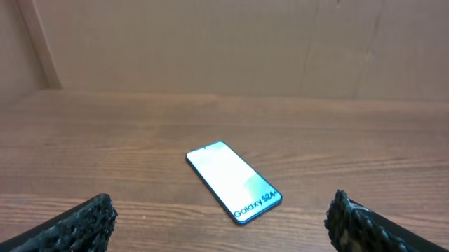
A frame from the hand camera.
Seen from the wrist camera, the phone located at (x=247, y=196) is offset from the fingertips by 3.0 cm to the right.
Depth-wise, along the approach, the phone lies in front of the fingers by 16.4 cm.
